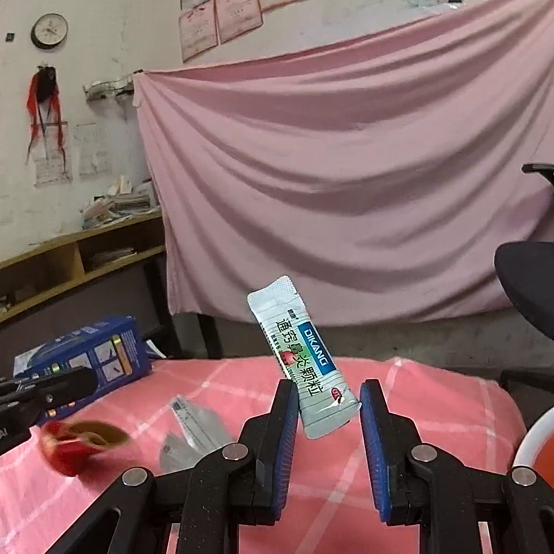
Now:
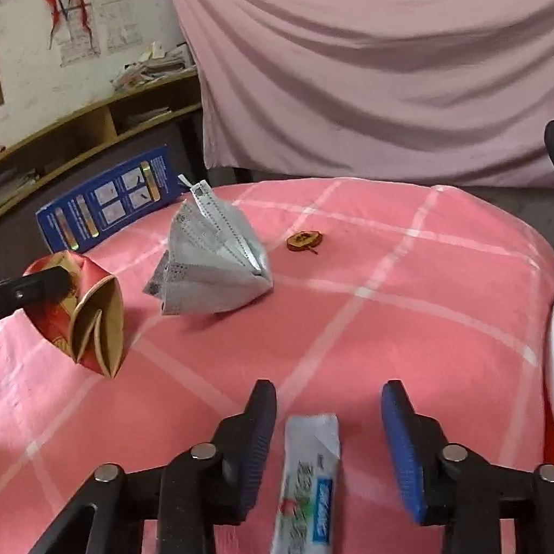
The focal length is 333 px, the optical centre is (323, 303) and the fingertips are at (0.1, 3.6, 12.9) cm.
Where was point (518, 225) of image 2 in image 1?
[475, 389]
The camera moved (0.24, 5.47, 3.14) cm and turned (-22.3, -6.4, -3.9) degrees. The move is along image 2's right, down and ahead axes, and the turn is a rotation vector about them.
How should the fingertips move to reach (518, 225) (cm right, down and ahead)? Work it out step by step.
In image 1: (475, 389)
Lens distortion: too large to triangulate
Depth by eye ≈ 27.8 cm
Right of the camera ≈ 19.0 cm
Down from the camera ≈ -7.6 cm
Offset = (right, down, depth) - fingertips = (19.0, -7.6, 27.8) - (0.1, 3.6, 12.9) = (18.9, -11.2, 14.9) cm
Would closing now pinch that exact spot? no
